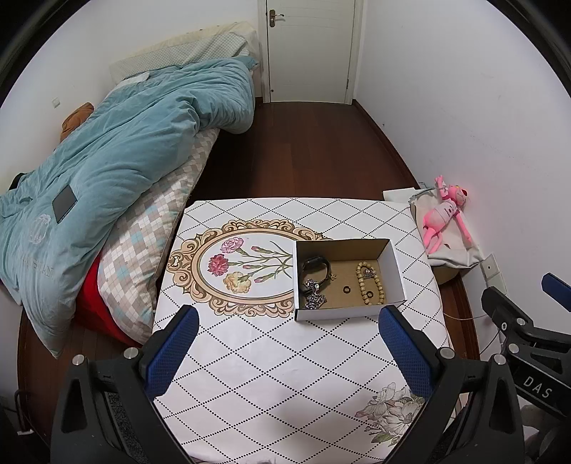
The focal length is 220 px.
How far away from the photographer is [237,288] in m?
0.387

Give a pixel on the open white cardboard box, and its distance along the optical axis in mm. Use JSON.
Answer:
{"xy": [348, 314], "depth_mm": 331}

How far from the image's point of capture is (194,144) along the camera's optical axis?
66.6cm

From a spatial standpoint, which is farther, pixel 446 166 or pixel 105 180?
pixel 446 166

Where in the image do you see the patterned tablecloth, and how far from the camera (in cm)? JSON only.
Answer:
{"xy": [271, 360], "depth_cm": 31.7}

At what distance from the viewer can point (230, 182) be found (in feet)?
3.892

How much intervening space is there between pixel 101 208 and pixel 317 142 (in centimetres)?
141.0

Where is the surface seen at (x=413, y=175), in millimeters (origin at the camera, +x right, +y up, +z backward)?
(759, 410, -1125)

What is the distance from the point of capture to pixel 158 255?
1.442 feet

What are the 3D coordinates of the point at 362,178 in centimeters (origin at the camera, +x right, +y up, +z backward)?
(44.8, 38.2, -121.3)

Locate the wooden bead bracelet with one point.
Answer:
(371, 282)

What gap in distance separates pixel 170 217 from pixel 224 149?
108.1cm

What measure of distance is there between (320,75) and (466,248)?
1936 millimetres

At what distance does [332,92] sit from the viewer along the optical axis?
5.888 feet

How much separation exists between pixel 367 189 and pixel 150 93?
1.309 m

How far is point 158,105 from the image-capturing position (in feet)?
1.575

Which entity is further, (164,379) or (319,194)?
(319,194)

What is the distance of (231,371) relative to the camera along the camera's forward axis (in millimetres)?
303

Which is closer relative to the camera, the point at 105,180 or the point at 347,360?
the point at 347,360

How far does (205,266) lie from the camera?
16.20 inches
